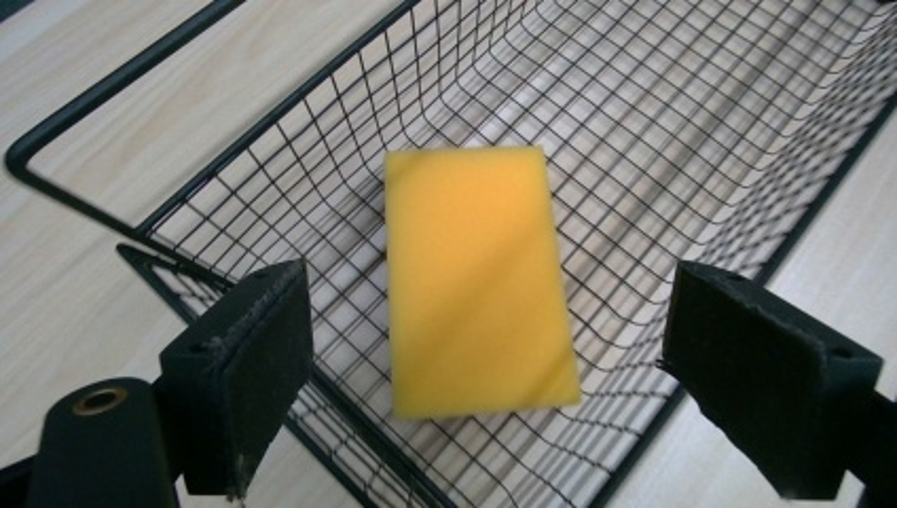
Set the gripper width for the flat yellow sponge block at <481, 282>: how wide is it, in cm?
6.5 cm.
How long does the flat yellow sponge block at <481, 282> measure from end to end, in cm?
10.2 cm.
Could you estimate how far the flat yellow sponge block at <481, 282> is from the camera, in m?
0.171 m.
